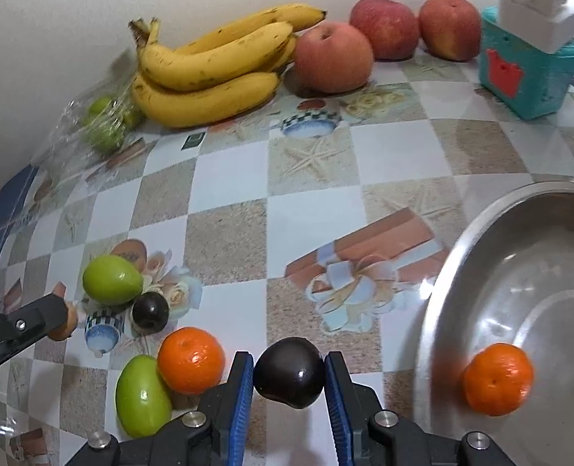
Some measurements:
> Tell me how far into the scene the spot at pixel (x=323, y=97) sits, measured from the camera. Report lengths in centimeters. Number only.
27.1
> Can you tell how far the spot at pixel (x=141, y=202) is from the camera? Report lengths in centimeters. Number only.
26.6
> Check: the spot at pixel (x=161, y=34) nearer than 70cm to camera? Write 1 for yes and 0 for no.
1
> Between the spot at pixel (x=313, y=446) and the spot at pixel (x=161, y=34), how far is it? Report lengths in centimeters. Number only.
45.9
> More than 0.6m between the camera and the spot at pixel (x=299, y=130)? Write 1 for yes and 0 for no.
0
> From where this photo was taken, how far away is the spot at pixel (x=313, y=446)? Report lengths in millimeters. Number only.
137
